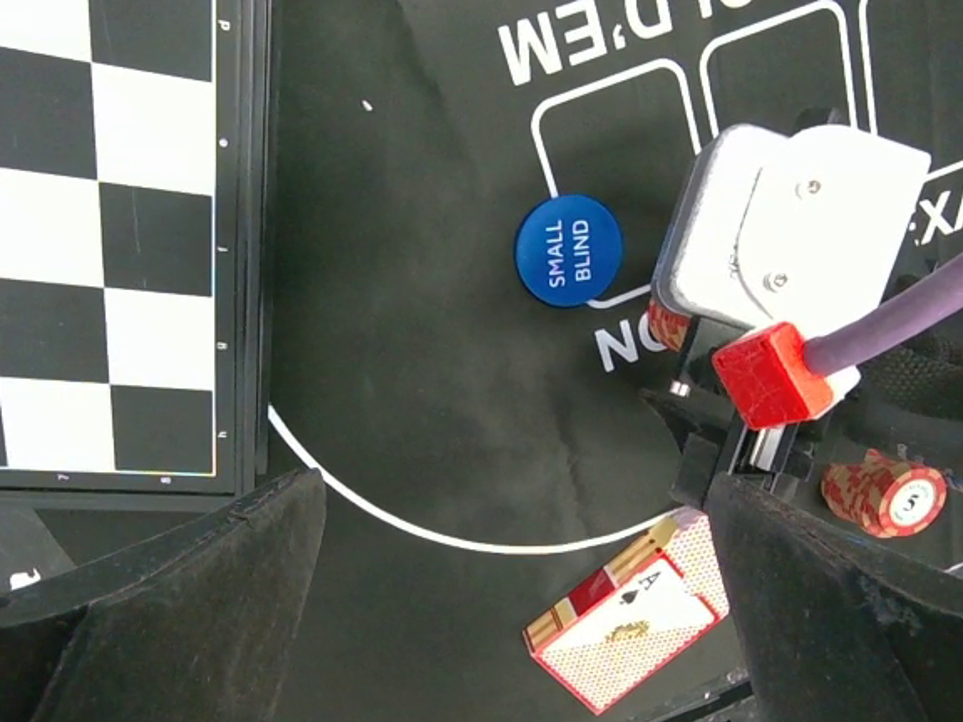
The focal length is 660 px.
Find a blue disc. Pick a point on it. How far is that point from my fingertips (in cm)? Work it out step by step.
Where the fingertips would meet: at (515, 487), depth ≈ 14.9 cm
Blue disc: at (566, 252), depth ≈ 29.4 cm
Ahead = object depth - fingertip depth = 29.4 - 14.9 = 14.5 cm
Right of the fingertips ≈ 2.1 cm
Down from the fingertips ≈ -8.7 cm
Distance = √(ahead² + right² + down²) = √(14.5² + 2.1² + (-8.7)²) = 17.0 cm
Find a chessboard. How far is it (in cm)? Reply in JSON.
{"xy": [128, 260], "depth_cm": 22.6}
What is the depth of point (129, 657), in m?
0.078
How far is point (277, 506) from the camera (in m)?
0.123
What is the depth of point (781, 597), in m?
0.111
